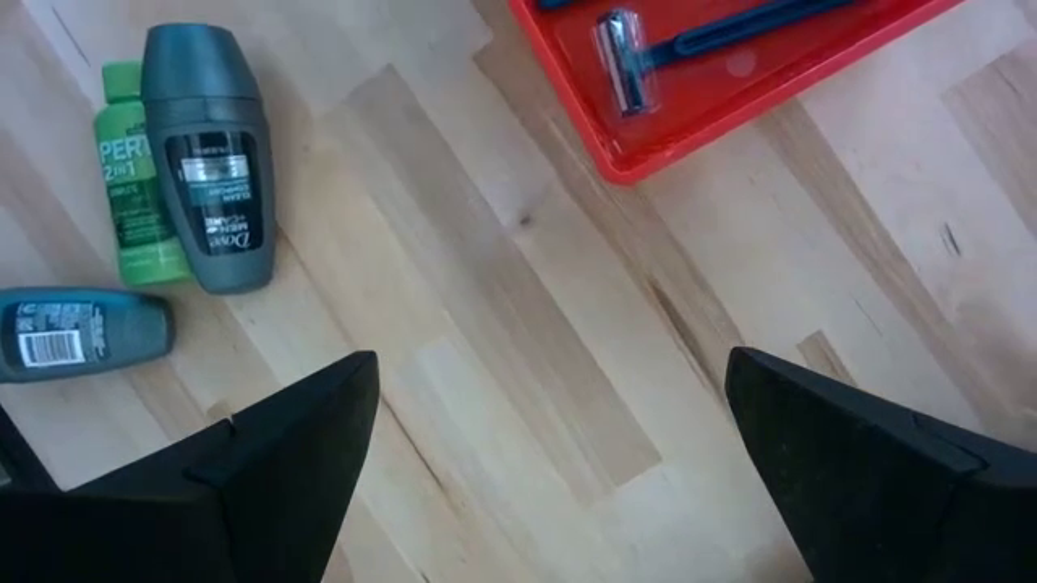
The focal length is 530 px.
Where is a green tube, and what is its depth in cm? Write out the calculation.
Position in the image: (125, 170)
Edge pixels: (105, 64), (157, 282)
Size in the image = √((157 - 105)² + (282 - 64)²) = 224 px
Physical size ≈ 9.7 cm
Distance from the camera = focal length × physical size / size in the image = 530 × 9.7 / 224 = 23.0 cm
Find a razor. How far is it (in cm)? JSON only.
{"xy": [624, 62], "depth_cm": 20.9}
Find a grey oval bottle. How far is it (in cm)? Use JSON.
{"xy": [208, 154], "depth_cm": 20.9}
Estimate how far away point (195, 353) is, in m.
0.258
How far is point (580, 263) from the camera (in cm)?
23.1
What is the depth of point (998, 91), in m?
0.206
